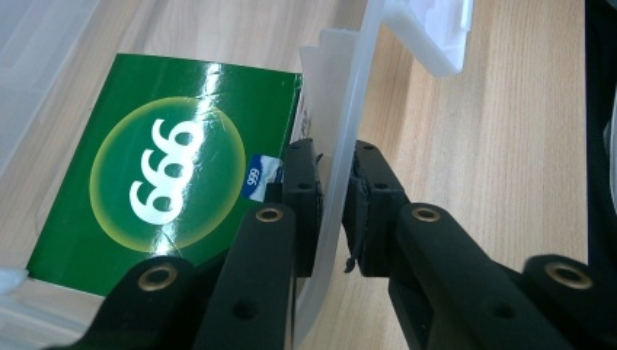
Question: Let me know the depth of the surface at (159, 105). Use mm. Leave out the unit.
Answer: 115

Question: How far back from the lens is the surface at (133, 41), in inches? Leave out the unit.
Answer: 8.9

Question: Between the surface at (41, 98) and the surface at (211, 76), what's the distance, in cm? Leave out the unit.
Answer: 18.1

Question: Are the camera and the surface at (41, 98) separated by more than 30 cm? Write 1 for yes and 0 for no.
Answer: 0

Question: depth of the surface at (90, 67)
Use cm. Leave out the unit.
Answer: 22.2

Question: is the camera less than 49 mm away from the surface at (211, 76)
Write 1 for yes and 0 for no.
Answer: 0

